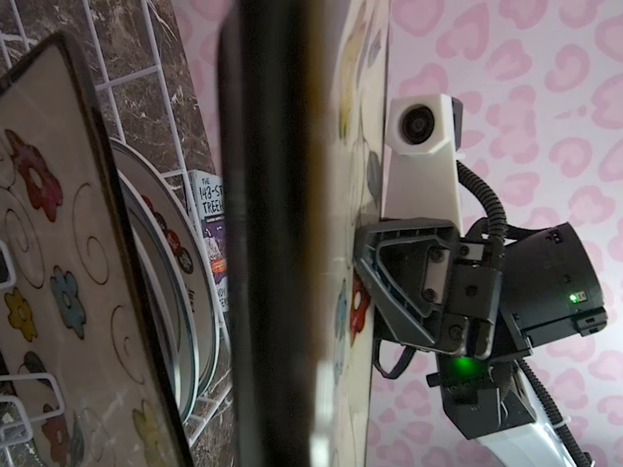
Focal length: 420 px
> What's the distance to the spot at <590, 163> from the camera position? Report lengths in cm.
69.8
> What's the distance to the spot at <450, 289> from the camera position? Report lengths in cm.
24.2
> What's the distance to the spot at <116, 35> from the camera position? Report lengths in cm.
50.1
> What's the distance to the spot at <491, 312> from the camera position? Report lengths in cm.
23.7
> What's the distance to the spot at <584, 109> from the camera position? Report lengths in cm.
68.0
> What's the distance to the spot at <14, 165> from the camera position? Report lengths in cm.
18.7
